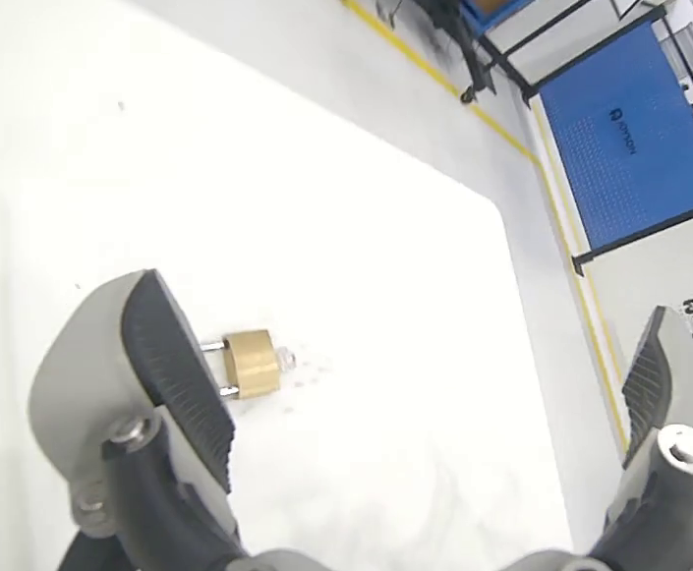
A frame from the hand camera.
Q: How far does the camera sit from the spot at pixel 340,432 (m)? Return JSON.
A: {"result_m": 0.384}
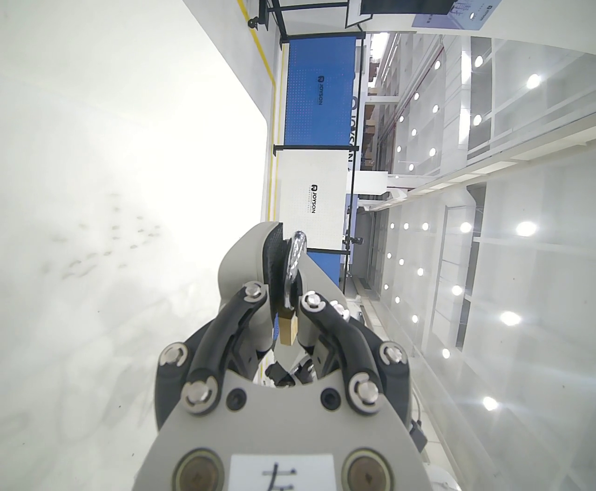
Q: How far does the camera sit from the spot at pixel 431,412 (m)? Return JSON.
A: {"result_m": 4.460}
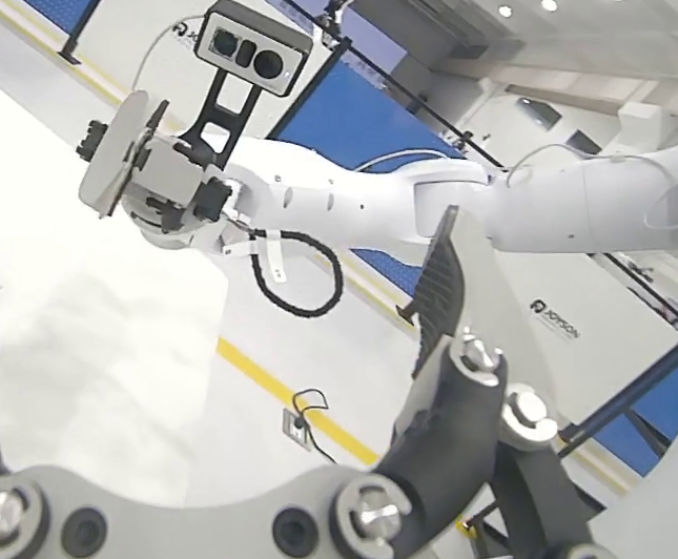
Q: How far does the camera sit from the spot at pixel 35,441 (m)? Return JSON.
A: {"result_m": 0.341}
